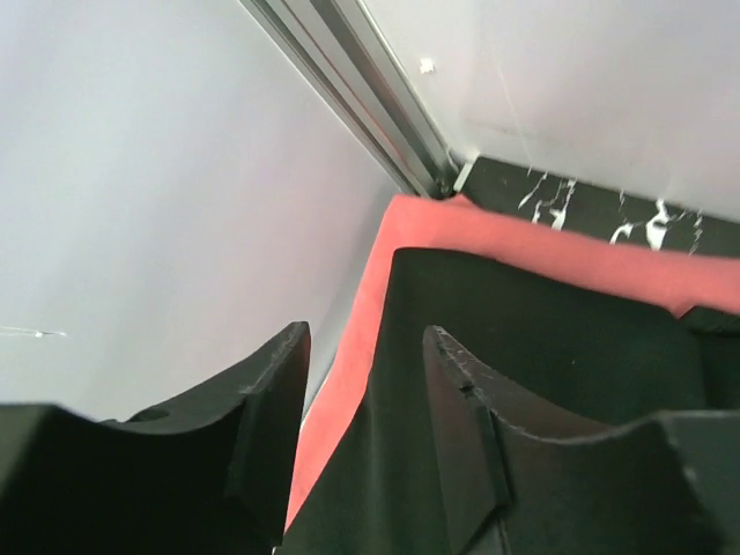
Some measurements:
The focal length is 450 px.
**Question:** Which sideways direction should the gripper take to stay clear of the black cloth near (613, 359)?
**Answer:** left

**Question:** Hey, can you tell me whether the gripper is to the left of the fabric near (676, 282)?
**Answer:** yes

